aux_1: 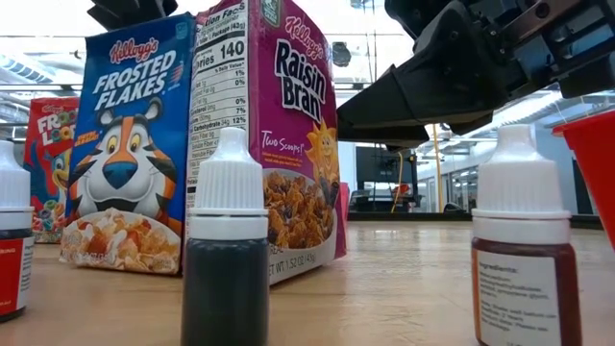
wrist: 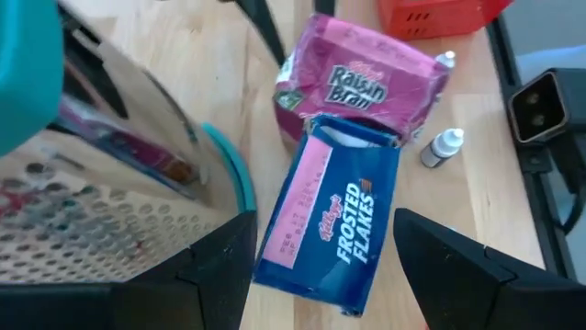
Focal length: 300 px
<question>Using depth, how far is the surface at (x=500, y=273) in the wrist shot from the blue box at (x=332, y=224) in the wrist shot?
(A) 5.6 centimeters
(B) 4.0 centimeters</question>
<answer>(A) 5.6 centimeters</answer>
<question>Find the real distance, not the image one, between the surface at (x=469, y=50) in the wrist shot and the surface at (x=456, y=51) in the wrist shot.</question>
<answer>1.3 centimeters.</answer>
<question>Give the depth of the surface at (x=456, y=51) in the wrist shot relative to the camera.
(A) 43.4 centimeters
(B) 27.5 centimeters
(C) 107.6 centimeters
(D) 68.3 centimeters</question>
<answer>(B) 27.5 centimeters</answer>
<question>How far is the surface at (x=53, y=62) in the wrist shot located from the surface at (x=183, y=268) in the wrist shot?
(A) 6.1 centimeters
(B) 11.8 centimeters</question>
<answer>(A) 6.1 centimeters</answer>
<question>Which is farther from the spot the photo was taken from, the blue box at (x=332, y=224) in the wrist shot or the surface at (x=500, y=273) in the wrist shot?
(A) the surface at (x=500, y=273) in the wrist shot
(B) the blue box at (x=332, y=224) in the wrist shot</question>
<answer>(B) the blue box at (x=332, y=224) in the wrist shot</answer>
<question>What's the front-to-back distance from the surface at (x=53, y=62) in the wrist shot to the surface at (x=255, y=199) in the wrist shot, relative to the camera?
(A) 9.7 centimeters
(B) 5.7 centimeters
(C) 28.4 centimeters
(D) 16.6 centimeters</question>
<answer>(D) 16.6 centimeters</answer>
